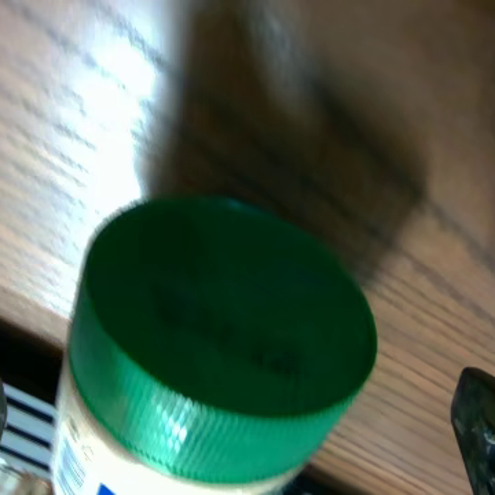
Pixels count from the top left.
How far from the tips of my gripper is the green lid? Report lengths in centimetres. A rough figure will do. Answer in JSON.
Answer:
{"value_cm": 2}
